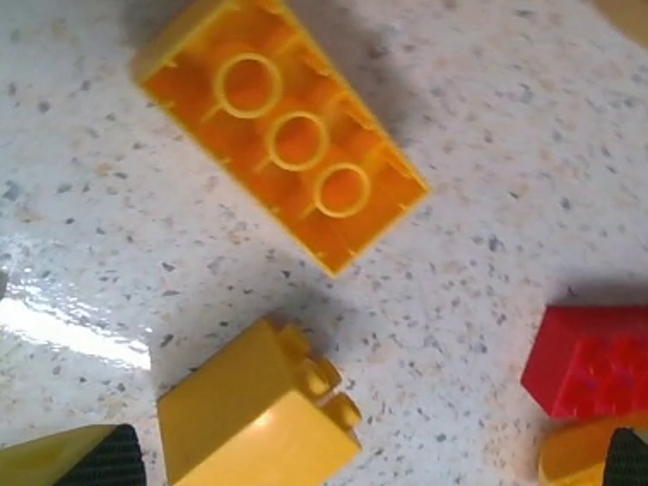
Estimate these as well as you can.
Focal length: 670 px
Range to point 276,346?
~17.2 cm.

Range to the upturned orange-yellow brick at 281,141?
~14.4 cm.

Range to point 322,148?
~14.2 cm.

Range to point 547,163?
~19.0 cm.

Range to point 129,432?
~9.3 cm.

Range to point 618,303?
~22.6 cm.

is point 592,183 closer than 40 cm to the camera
Yes.

